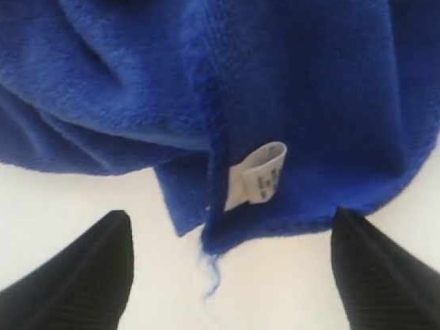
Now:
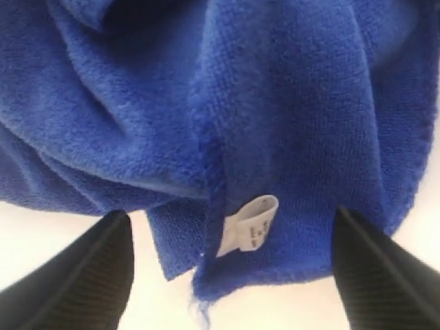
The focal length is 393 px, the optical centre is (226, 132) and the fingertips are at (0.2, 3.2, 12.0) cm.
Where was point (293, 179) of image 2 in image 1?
[303, 123]
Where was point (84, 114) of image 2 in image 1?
[78, 65]
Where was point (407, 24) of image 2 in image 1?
out of view
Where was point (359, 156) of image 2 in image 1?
[376, 95]
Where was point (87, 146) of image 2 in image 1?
[81, 98]
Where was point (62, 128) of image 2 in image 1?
[55, 80]
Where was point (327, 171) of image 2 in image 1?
[340, 114]
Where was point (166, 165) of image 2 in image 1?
[164, 113]
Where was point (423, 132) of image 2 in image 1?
out of view
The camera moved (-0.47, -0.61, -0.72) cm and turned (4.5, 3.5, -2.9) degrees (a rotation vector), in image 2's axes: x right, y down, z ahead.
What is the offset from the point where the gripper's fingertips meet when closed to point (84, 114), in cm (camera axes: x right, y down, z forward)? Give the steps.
Match in image 1: (78, 65)
Lens distortion: small
With the camera's turn undone = (78, 65) rotated by (-4.5, -3.5, 2.9) degrees = (55, 87)
Parallax in x = 55 - 84 = -29 px
Pixels from centre = 55 - 226 = -171 px
Depth = (focal length * move right - pixels from centre * move ahead) / parallax = (393 * (-0.47) - (-171) * (-0.72)) / (-29) = (-184.71 - 123.12) / (-29) = -307.83 / (-29) = 10.6 cm
Right of the camera = (x - centre x) * depth / focal length = (84 - 226) * 10.6 / 393 = -3.8 cm
Down from the camera = (y - centre y) * depth / focal length = (114 - 132) * 10.6 / 393 = -0.5 cm
Offset = (right, down, depth) - fingertips = (-3.8, -0.5, 10.6) - (0.2, 3.2, 12.0) = (-4.0, -3.7, -1.4) cm
Between the fingers? no
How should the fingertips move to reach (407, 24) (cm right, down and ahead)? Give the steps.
Match in image 1: out of view, so can't triangulate
Estimated depth ≈ 13.9 cm
Right of the camera = (x - centre x) * depth / focal length = (407 - 226) * 13.9 / 393 = 6.4 cm
Down from the camera = (y - centre y) * depth / focal length = (24 - 132) * 13.9 / 393 = -3.8 cm
Offset = (right, down, depth) - fingertips = (6.4, -3.8, 13.9) - (0.2, 3.2, 12.0) = (6.2, -7.0, 1.9) cm
Between the fingers? no
